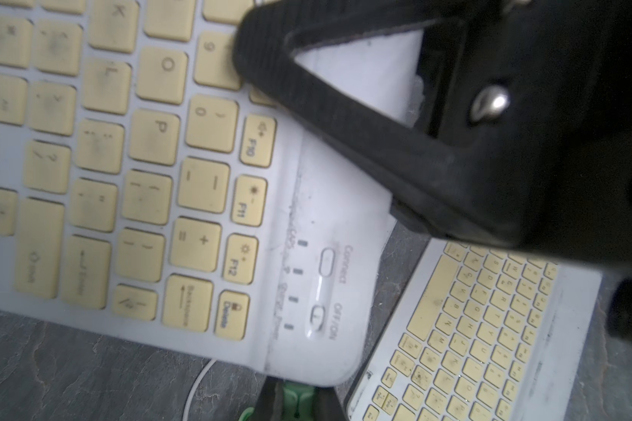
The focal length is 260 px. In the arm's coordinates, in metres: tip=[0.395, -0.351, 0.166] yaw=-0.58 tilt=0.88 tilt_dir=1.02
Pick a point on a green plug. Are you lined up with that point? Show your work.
Green plug: pixel (296, 415)
Where the gripper would land, going straight down: (299, 375)
Gap right in the image ≈ 0.000 m
Gap up in the image ≈ -0.009 m
Image right, in the arm's axes = (cos(yaw), sin(yaw)) = (cos(-0.58), sin(-0.58)) = (0.836, -0.548)
Image up, in the arm's axes = (-sin(yaw), cos(yaw)) = (0.548, 0.836)
Move = gap right · image right + gap up · image up = 0.000 · (0.836, -0.548) + (-0.009) · (0.548, 0.836) = (-0.005, -0.008) m
New position = tip + move = (0.395, -0.351) + (-0.005, -0.008) = (0.390, -0.359) m
Length of the move = √((-0.005)² + (-0.008)²) = 0.009 m
Lined up (within 0.02 m)? 0.009 < 0.02, so yes
